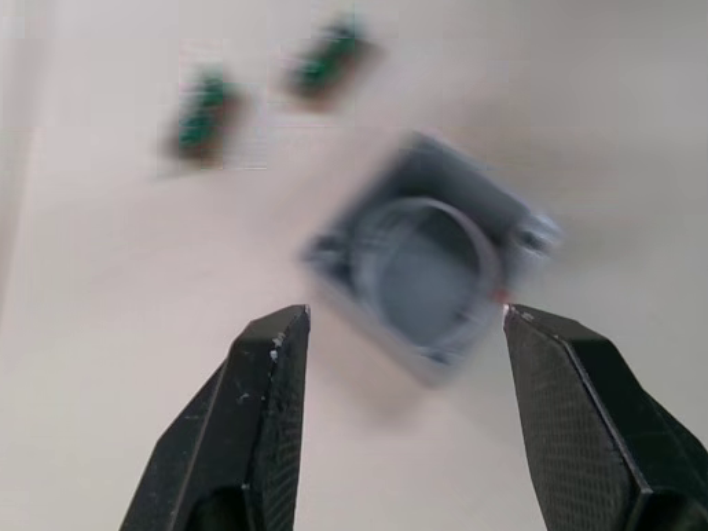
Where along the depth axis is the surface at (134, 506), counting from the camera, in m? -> Close to 0.06 metres.
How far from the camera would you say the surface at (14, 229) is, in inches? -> 11 inches or so.
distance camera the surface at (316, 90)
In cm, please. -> The surface at (316, 90) sits about 29 centimetres away.
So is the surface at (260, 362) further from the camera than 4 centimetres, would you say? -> yes
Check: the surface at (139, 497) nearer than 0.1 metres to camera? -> yes
